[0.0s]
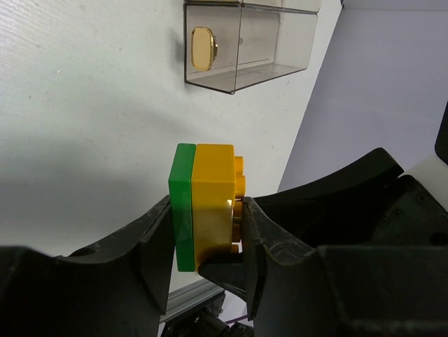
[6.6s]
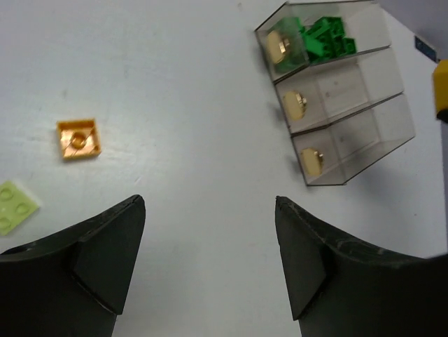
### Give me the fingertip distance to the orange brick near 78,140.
161 millimeters.

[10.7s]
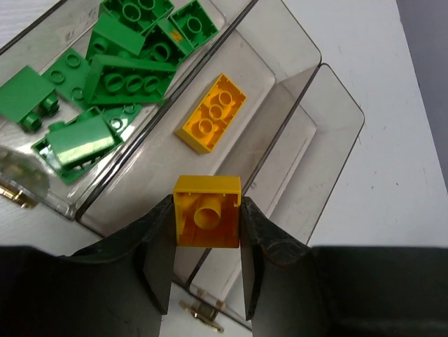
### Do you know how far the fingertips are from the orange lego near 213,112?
110 millimeters.

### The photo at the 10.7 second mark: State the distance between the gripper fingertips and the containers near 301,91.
140 millimeters.

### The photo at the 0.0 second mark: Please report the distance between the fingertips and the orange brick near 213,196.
29 millimeters.

